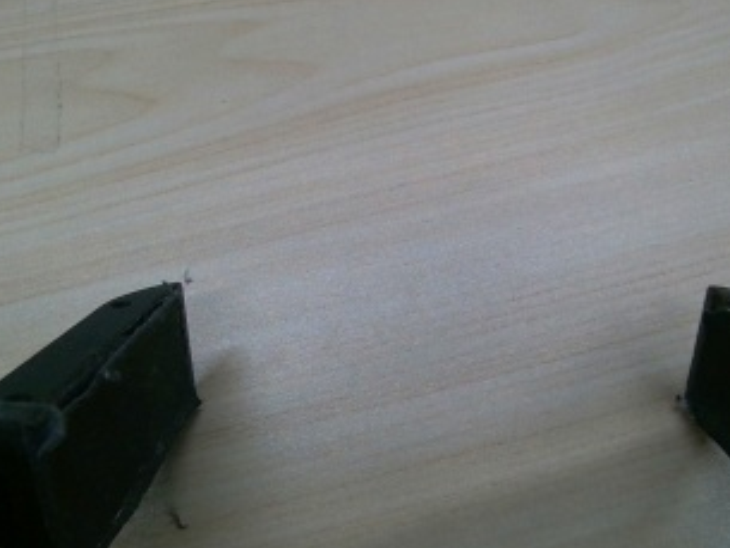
Input: please estimate depth for point (111, 72)
Round it. Spell it out.
Output: Six inches
Input: How far off is point (34, 216) from whoever took this picture? Round it. Spell it out.
Output: Six inches
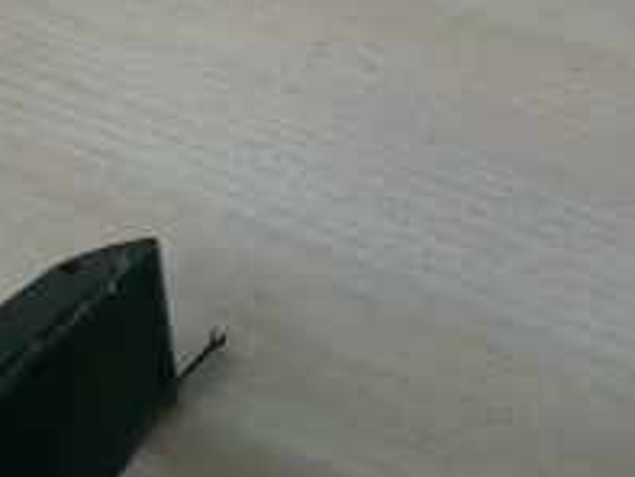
Input: please estimate depth for point (104, 372)
Round it. Spell it out.
Output: Three inches
Input: How far off is point (323, 449) from whoever took this picture? Round it. Spell it out.
Output: Four inches
